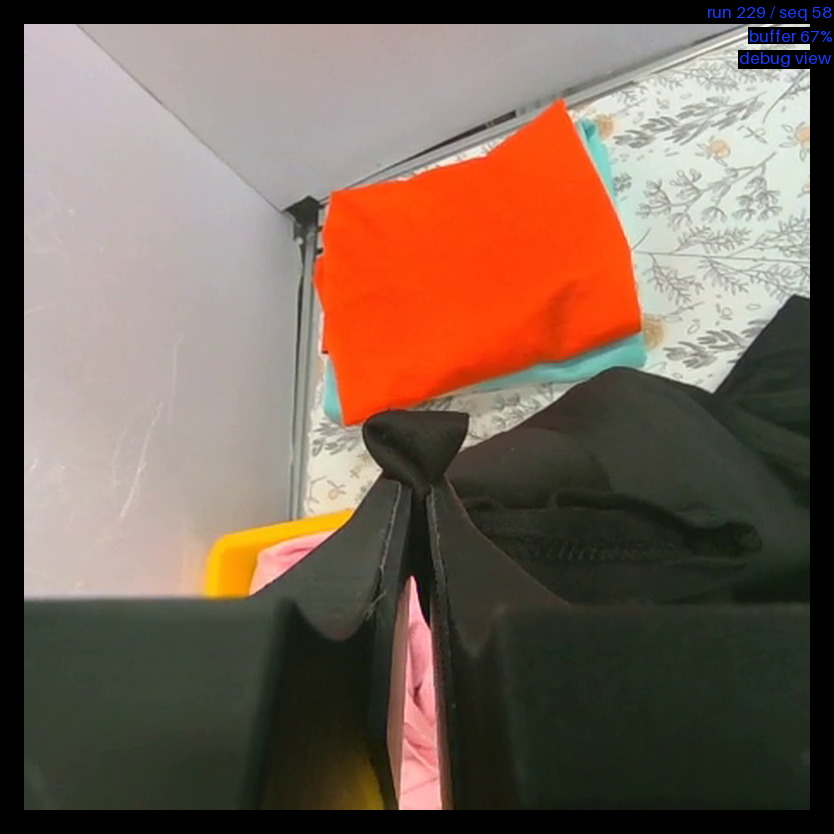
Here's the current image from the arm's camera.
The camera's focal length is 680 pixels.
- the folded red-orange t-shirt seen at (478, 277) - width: 21.6 centimetres
